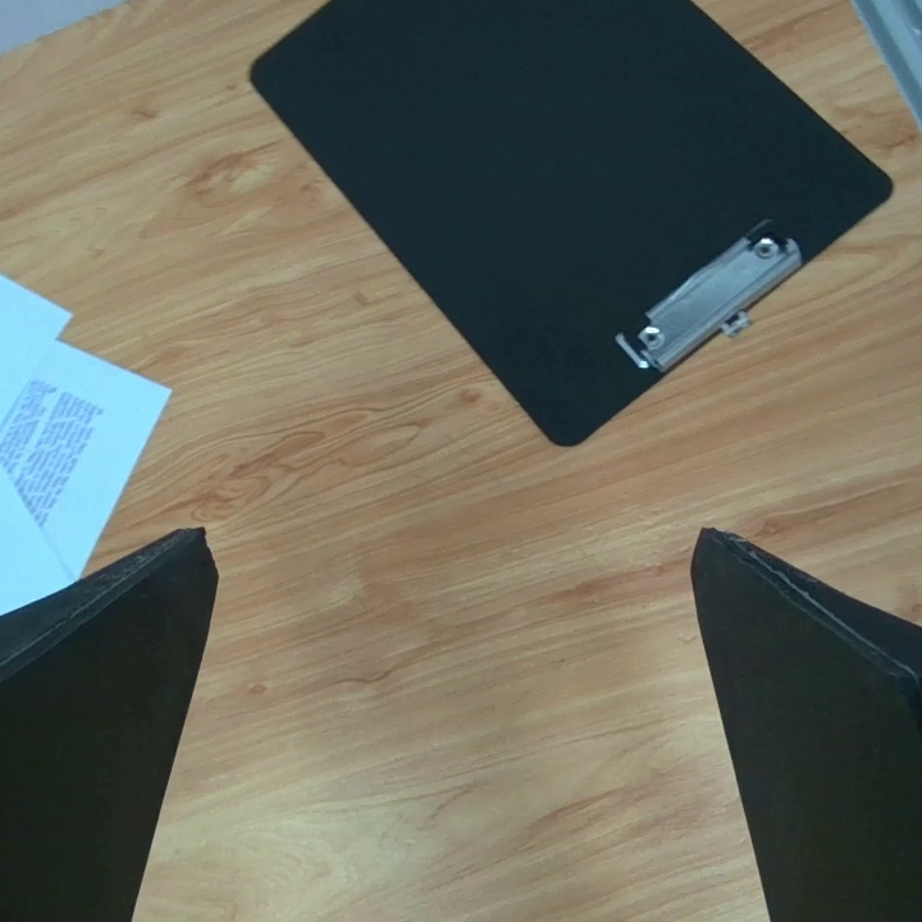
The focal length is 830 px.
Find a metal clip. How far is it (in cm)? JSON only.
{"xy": [711, 309], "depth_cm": 41.1}
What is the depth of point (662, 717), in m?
0.375
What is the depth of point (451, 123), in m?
0.459
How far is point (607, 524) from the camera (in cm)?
39.8
